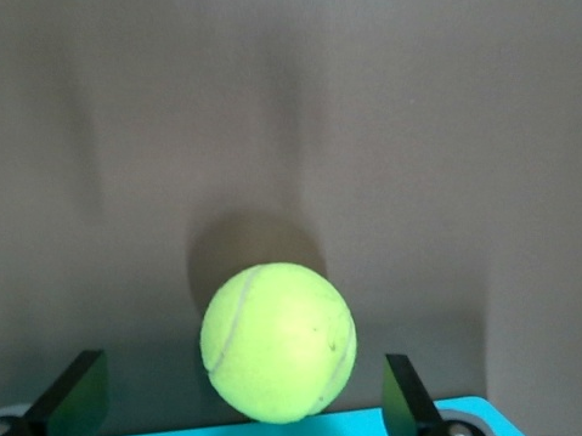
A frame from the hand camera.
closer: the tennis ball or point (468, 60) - The tennis ball.
